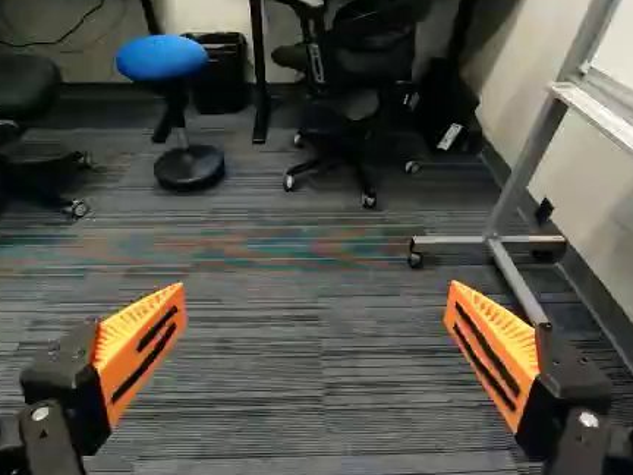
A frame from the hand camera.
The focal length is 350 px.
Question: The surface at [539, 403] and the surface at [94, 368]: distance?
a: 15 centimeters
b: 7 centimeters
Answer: a

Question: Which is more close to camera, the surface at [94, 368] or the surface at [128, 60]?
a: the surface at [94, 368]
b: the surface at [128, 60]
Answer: a

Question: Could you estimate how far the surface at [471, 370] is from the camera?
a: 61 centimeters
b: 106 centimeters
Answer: b

